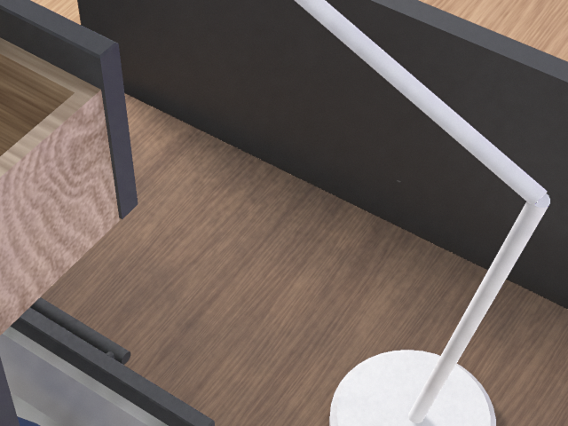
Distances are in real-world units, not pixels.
Please compute the straight-line distance between the spot at (374, 365) and the spot at (506, 11). Tell me briefly.
Answer: 163.7 centimeters
does the spot at (389, 406) sit closer to the lens than the spot at (506, 11) does
(yes/no)
Answer: yes
Guess how far the spot at (374, 365) is from the lens. Tell me briefly.
Answer: Estimated at 99.0 centimeters.
If I'm looking through this camera, how far away is the spot at (413, 280)? Tell me briefly.
Answer: 106.8 centimeters from the camera.
Is the spot at (560, 102) nearer the camera than the spot at (489, 252), or is it the reverse? Answer in a sentence.
Answer: It's the spot at (560, 102).
How far is the spot at (489, 252) to the spot at (413, 280)? Answer in a sentence.
Answer: It's about 7.0 centimeters.
Along the viewing direction, how far away is the spot at (139, 216)? Tell me briefly.
Answer: Maybe 111.3 centimeters.
